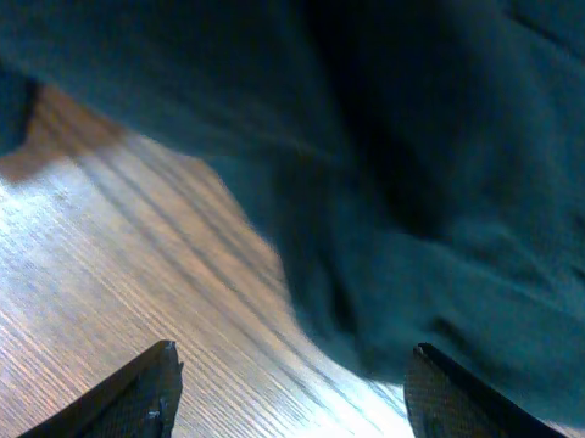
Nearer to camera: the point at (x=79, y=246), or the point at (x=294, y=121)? That would be the point at (x=294, y=121).
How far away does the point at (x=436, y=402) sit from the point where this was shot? Estimated at 78 mm.
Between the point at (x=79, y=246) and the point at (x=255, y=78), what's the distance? They're about 97 mm apart.
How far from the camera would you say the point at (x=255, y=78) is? Close to 131 mm.
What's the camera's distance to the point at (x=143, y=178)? 153 mm, roughly.
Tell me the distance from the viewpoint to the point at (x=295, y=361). The depth is 151 mm.
